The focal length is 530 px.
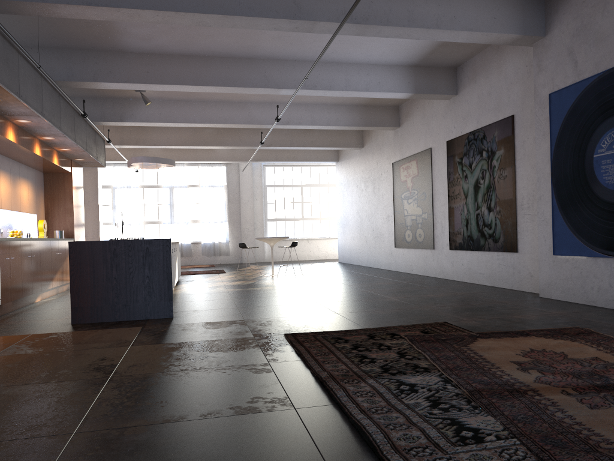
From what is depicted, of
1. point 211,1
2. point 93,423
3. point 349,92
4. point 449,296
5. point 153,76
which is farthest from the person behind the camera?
point 349,92

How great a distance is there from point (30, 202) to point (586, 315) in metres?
9.74

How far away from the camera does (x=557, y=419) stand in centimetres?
252

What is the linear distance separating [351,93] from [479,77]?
2223 millimetres

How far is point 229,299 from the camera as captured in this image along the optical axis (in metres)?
8.22

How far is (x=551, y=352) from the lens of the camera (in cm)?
390

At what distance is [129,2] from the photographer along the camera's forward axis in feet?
19.0

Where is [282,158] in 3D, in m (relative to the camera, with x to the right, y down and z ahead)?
(-1.58, -2.79, 17.81)

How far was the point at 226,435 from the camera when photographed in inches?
99.2

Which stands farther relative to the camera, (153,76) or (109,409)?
(153,76)

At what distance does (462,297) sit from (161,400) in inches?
207

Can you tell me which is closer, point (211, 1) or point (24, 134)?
point (211, 1)

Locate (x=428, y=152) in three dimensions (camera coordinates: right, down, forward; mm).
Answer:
(2077, -1890, 11168)

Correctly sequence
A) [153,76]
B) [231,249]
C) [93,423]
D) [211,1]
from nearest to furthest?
[93,423]
[211,1]
[153,76]
[231,249]

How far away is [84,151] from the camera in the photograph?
10293 millimetres

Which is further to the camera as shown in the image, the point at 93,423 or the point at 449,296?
the point at 449,296

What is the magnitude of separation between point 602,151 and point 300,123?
289 inches

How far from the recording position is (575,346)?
13.2 ft

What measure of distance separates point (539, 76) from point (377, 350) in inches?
195

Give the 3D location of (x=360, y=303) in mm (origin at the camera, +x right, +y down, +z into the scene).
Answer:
(415, 832, 7217)

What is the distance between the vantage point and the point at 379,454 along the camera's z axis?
2.20 m

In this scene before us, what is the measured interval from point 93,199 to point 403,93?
11.0 meters

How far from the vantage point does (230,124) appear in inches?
464
